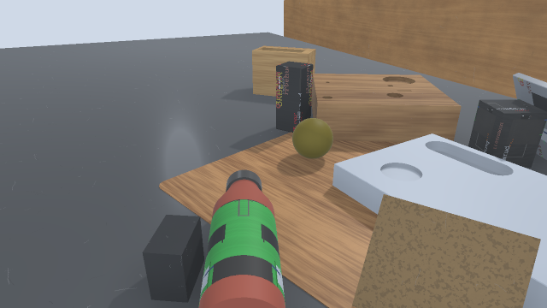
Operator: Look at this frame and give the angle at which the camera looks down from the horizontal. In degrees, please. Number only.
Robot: 25
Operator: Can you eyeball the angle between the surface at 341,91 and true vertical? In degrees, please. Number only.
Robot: 90
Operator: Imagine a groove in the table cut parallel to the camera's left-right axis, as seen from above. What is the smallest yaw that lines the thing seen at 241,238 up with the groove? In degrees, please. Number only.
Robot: 86
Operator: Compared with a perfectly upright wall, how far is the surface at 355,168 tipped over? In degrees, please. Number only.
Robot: 90
